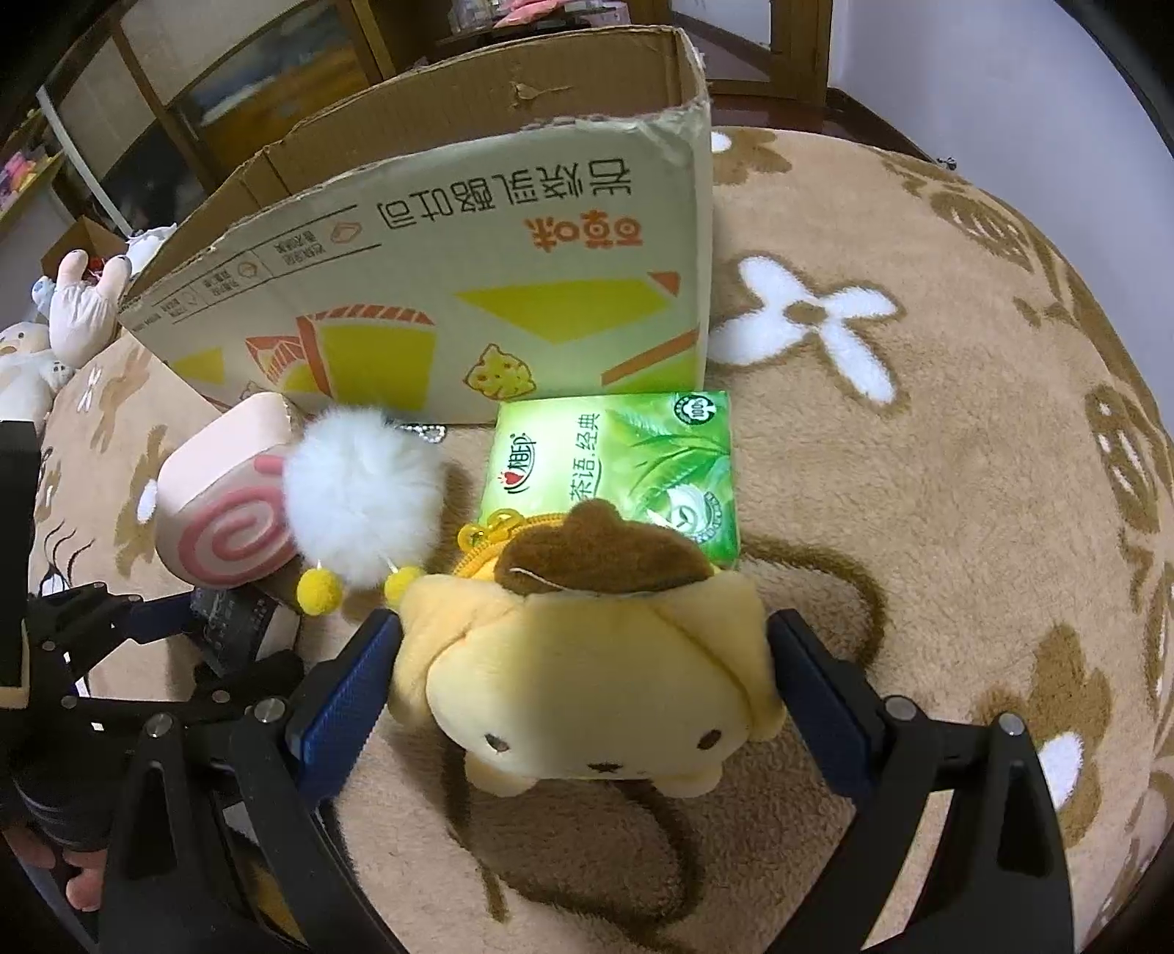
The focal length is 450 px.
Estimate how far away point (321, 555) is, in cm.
13.0
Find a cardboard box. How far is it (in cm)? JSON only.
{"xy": [491, 227], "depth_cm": 8.6}
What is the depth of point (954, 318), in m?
0.151
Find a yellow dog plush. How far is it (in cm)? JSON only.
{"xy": [585, 643], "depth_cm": 8.8}
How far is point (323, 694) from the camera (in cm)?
7.0
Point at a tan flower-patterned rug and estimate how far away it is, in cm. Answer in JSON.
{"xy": [952, 442], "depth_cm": 13.3}
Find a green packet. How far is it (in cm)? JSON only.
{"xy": [654, 455], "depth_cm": 12.3}
